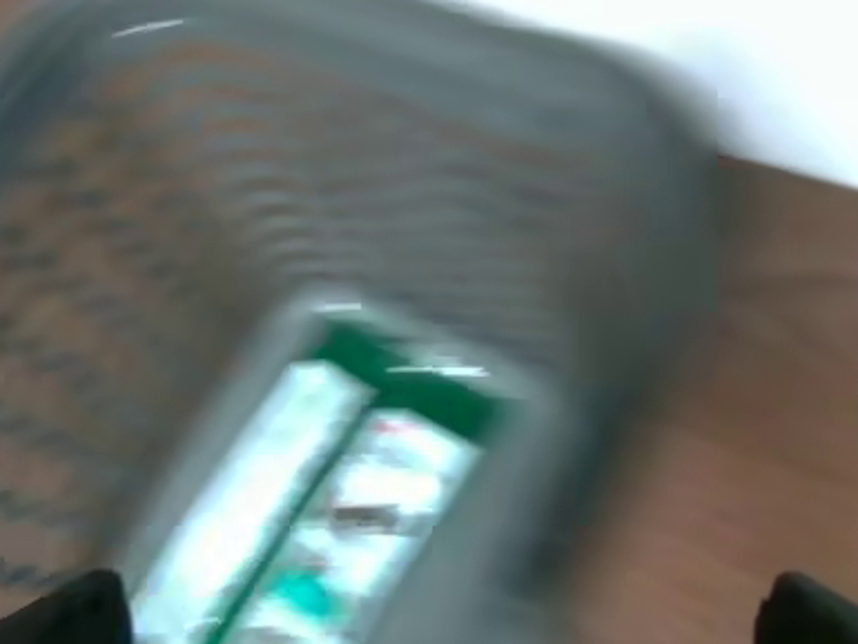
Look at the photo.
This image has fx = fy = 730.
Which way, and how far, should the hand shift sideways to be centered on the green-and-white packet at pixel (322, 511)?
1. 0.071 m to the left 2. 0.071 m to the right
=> 1
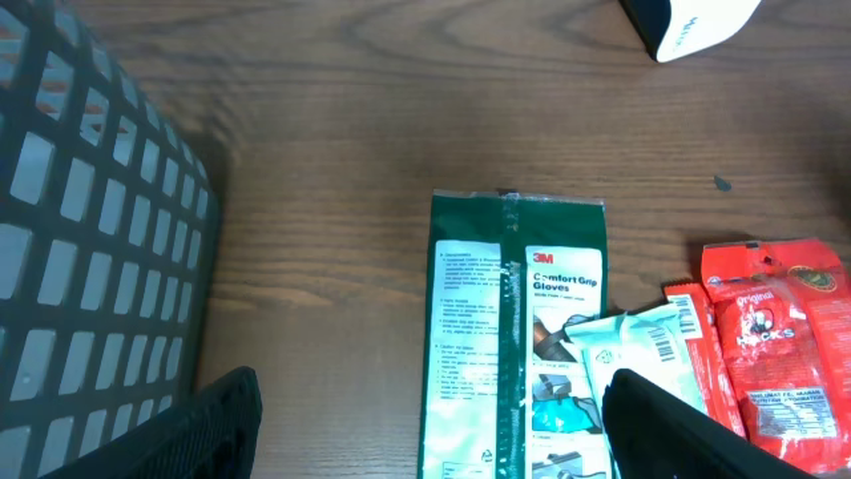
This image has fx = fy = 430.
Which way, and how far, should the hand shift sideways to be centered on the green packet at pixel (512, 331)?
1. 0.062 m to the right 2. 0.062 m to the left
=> 1
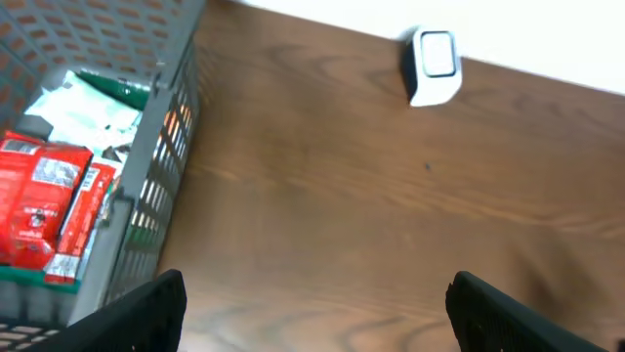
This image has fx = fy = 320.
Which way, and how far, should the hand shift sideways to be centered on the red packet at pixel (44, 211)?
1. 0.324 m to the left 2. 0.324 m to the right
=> 1
